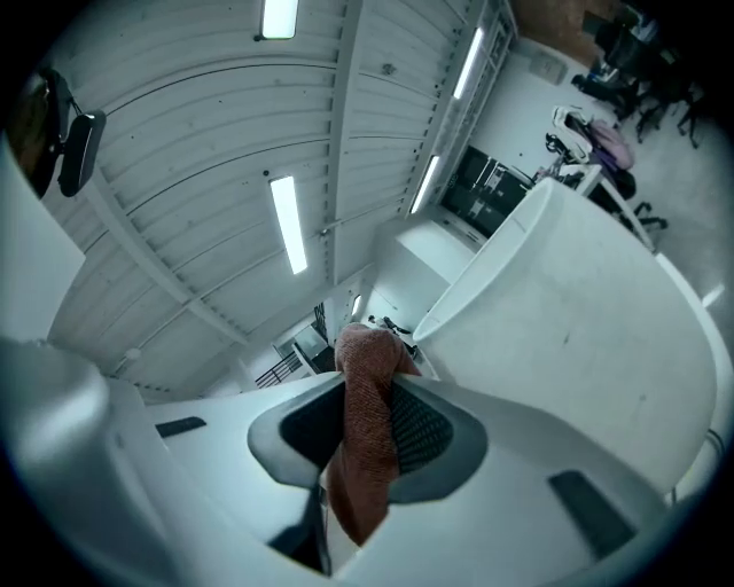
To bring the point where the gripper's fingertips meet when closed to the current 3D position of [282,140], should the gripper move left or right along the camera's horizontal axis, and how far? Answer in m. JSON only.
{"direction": "left", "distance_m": 0.786}

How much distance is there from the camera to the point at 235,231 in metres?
1.526

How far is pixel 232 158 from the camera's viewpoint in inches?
40.38

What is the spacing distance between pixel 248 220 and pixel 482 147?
5.047 m

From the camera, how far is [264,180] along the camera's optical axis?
54.73 inches

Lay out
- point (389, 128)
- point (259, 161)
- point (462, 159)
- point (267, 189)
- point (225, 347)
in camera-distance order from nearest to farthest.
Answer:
point (259, 161), point (267, 189), point (389, 128), point (225, 347), point (462, 159)

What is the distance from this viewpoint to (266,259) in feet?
6.980

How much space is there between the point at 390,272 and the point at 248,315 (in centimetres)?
305.0

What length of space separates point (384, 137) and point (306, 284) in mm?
2819

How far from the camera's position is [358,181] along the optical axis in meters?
2.319

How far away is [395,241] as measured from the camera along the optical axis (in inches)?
136.43

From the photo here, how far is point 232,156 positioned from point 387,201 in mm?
2702

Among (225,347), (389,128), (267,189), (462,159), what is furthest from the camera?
(462,159)

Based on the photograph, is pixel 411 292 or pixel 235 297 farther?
pixel 411 292

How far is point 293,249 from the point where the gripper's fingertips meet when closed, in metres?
1.922

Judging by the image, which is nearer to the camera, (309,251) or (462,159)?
(309,251)

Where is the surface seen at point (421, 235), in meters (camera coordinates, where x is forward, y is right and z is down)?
(3.610, 1.173, -1.173)

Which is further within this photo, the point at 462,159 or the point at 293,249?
the point at 462,159

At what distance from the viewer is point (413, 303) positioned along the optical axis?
4.002 m

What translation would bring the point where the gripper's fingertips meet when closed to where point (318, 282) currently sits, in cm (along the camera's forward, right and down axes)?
(340.1, -102.3, -18.7)

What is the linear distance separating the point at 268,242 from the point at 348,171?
1.399m

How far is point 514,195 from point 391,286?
153.07 inches

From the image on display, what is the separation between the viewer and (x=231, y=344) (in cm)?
260.9

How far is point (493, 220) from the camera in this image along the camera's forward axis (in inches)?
152.80

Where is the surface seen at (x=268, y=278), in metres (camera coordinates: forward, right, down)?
(2.381, -1.480, -0.165)

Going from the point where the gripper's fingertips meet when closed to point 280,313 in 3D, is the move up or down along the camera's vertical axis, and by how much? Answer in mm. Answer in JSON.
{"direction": "down", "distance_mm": 426}

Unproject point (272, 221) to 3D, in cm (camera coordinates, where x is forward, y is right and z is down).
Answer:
(180.5, -111.9, -78.9)
